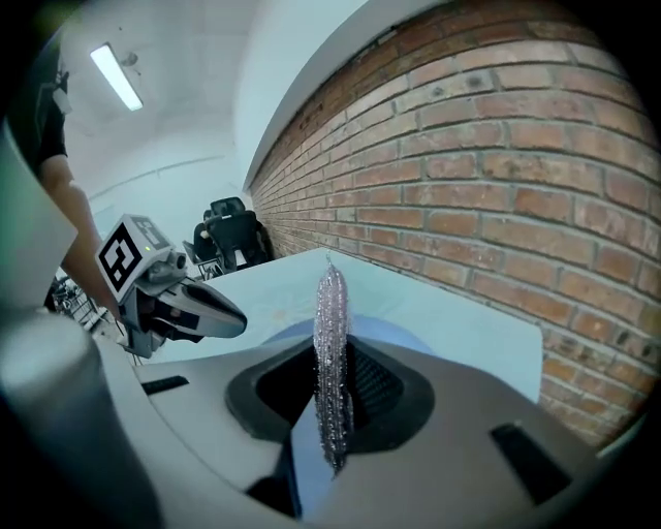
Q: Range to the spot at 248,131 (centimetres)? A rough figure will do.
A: 103 centimetres.
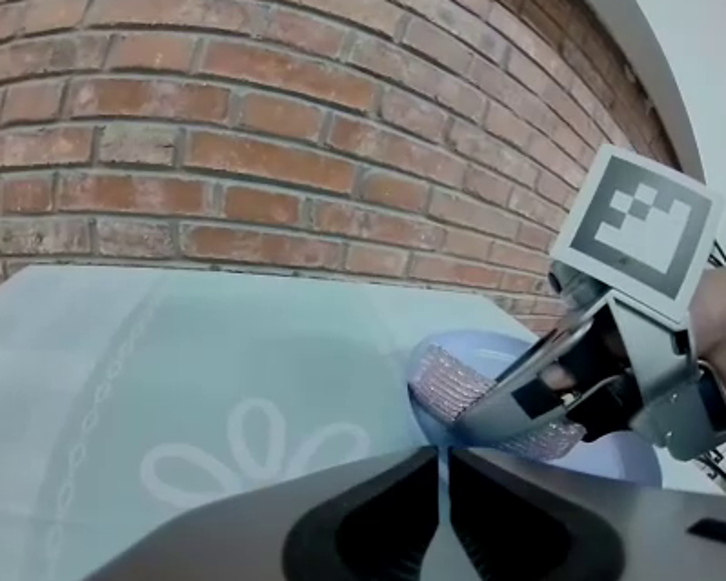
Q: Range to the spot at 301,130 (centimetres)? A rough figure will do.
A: 35 centimetres.
